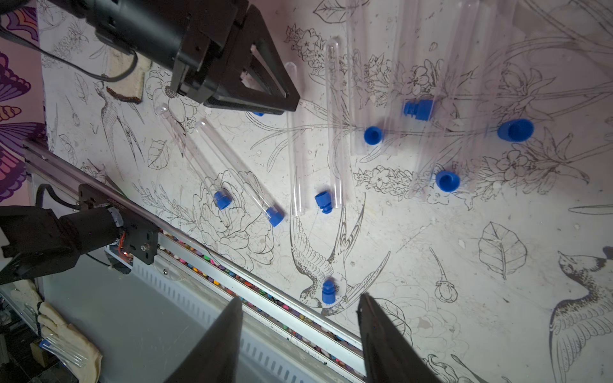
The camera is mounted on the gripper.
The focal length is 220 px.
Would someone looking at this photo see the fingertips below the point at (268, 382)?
no
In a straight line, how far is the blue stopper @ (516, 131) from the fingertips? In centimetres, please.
~18.8 cm
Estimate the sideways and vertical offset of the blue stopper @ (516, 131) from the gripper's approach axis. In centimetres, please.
right: 15.3 cm; up: 5.3 cm
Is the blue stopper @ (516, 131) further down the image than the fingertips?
no
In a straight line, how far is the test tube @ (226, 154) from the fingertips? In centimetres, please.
~22.4 cm
